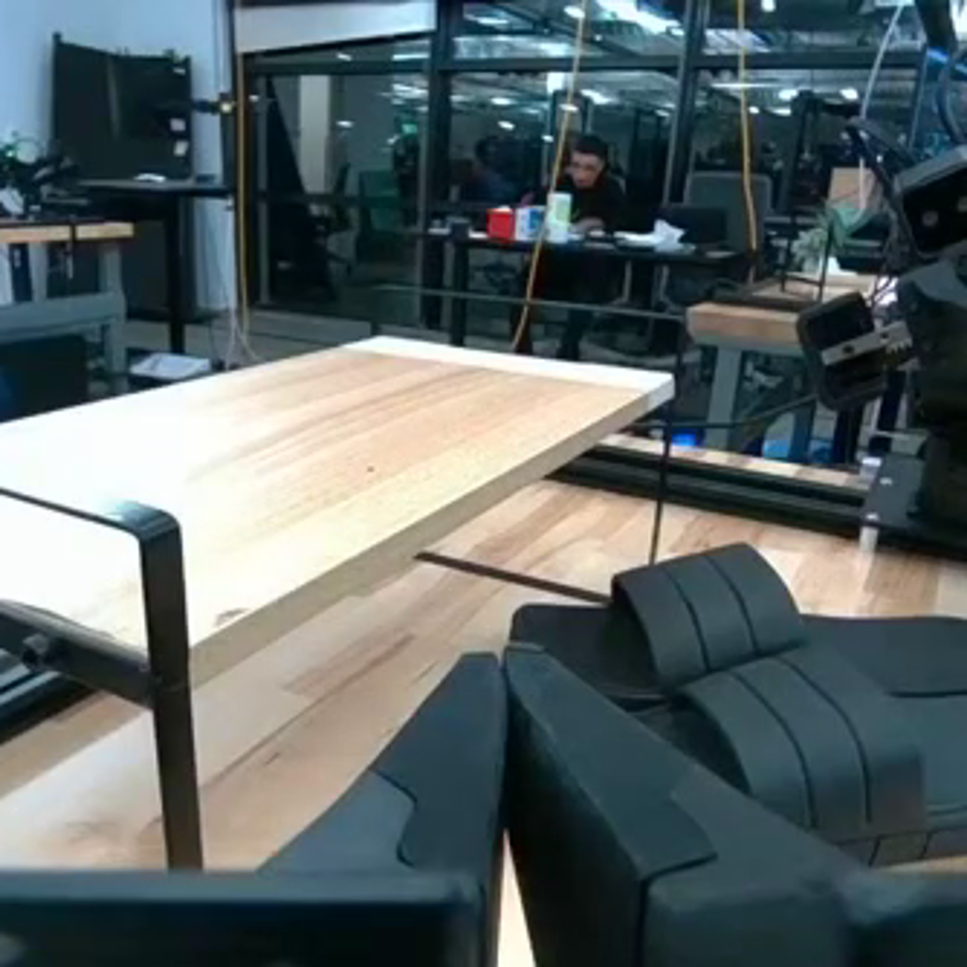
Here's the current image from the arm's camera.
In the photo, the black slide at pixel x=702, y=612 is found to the right of the gripper.
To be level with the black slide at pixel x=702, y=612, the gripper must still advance 32 cm.
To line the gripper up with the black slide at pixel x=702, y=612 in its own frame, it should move 13 cm to the right and 14 cm down.
